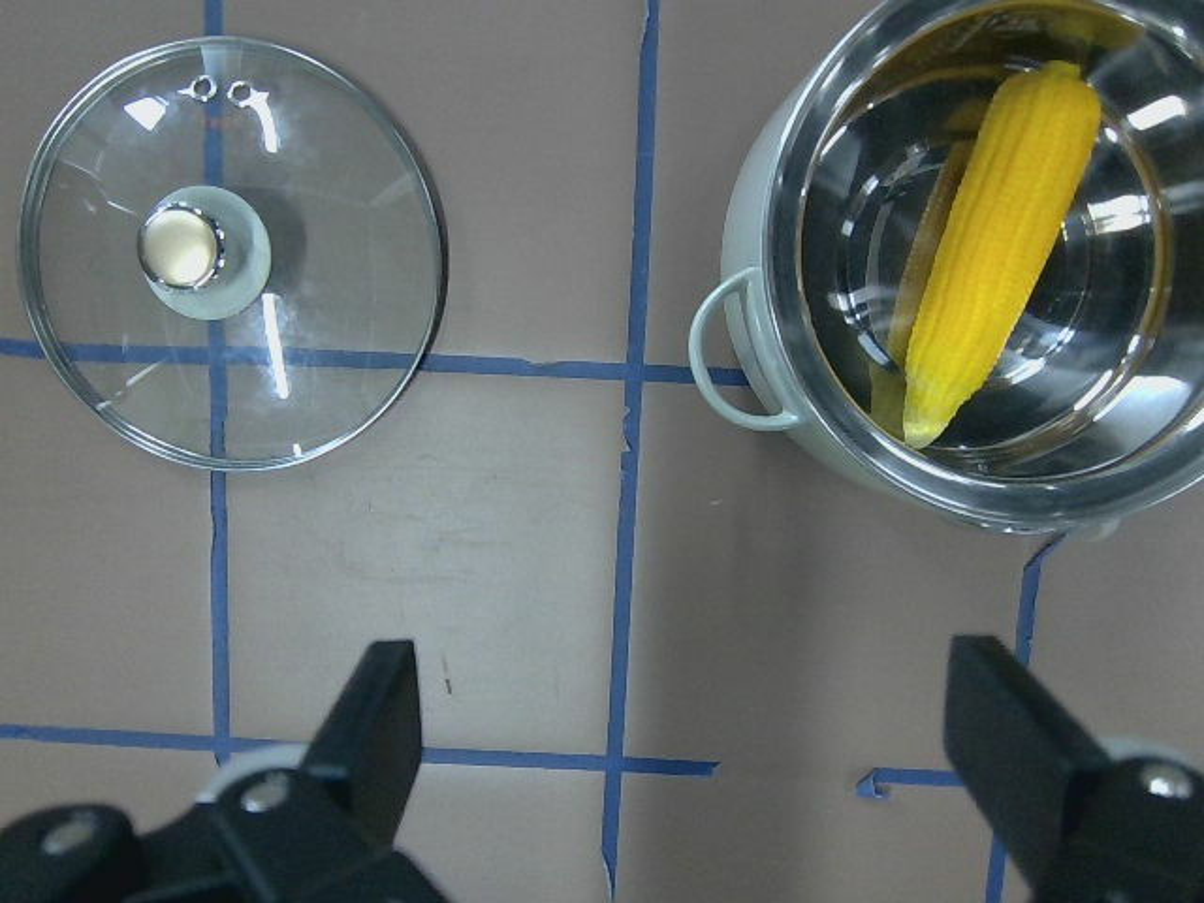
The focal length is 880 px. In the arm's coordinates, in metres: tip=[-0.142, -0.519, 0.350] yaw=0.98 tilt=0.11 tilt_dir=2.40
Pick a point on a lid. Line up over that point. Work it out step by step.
Lid: at (236, 254)
Going straight down, the gripper lands at: (642, 454)
Offset right in the image ≈ -0.208 m
Offset up in the image ≈ 0.112 m
Image right, in the arm's axes = (cos(yaw), sin(yaw)) = (cos(0.98), sin(0.98)) = (0.557, 0.830)
Image up, in the arm's axes = (-sin(yaw), cos(yaw)) = (-0.830, 0.557)
Move = offset right × image right + offset up × image up = -0.208 × (0.557, 0.830) + 0.112 × (-0.830, 0.557) = (-0.209, -0.110) m
Goal = tip + move = (-0.142, -0.519) + (-0.209, -0.110) = (-0.351, -0.629) m
Distance to move = √((-0.209)² + (-0.110)²) = 0.236 m
Lined up to begin with (within 0.02 m)? 0.236 ≥ 0.02, so no
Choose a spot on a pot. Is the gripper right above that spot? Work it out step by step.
Pot: at (1080, 433)
Going straight down, the gripper lands at: (642, 454)
Offset right in the image ≈ 0.214 m
Offset up in the image ≈ 0.015 m
Image right, in the arm's axes = (cos(yaw), sin(yaw)) = (cos(0.98), sin(0.98)) = (0.557, 0.830)
Image up, in the arm's axes = (-sin(yaw), cos(yaw)) = (-0.830, 0.557)
Move = offset right × image right + offset up × image up = 0.214 × (0.557, 0.830) + 0.015 × (-0.830, 0.557) = (0.107, 0.186) m
Goal = tip + move = (-0.142, -0.519) + (0.107, 0.186) = (-0.035, -0.333) m
Distance to move = √(0.107² + 0.186²) = 0.215 m
Lined up (within 0.02 m)? 0.215 ≥ 0.02, so no
